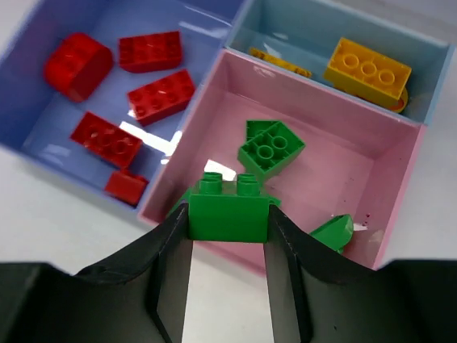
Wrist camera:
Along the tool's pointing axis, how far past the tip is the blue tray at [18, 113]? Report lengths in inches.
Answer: 5.7 inches.
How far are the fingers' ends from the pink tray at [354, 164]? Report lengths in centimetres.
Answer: 19.4 centimetres.
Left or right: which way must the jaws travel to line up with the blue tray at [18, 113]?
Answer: Left.
